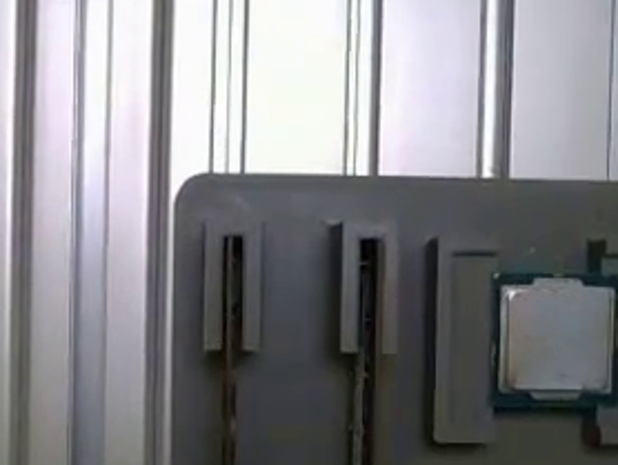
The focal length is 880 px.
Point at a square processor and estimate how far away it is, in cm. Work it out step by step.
Position in the image: (556, 319)
Edges: (557, 274), (557, 408)
Size in pixels = 408 - 274 = 134 px
Physical size: about 3.7 cm
Distance from the camera = focal length * physical size / size in pixels = 880 * 3.7 / 134 = 24.3 cm
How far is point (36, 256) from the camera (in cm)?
25.5
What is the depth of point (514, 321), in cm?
24.2
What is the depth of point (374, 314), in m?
0.23
